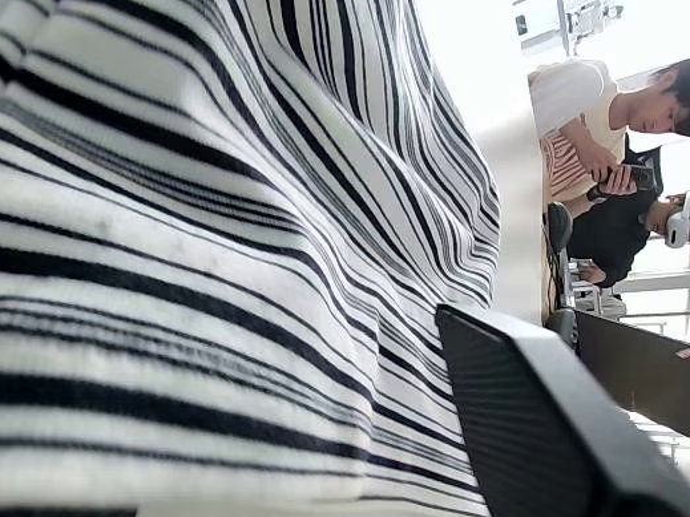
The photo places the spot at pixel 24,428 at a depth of 5.9cm.
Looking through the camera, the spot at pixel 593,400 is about 6.0cm away.
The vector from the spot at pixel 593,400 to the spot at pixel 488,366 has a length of 1.7cm.
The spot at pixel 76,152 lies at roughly 7.6cm from the camera.
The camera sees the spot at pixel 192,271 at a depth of 8.0cm.
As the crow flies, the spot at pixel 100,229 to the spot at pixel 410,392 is 13.6cm.
